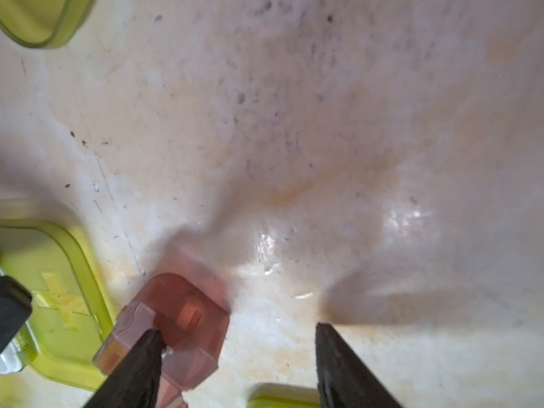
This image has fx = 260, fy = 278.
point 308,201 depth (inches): 3.6
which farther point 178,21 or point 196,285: point 196,285
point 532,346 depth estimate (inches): 4.0
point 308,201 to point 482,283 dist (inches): 2.4
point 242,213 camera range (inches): 3.8
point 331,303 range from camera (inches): 4.2
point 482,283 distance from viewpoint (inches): 3.7
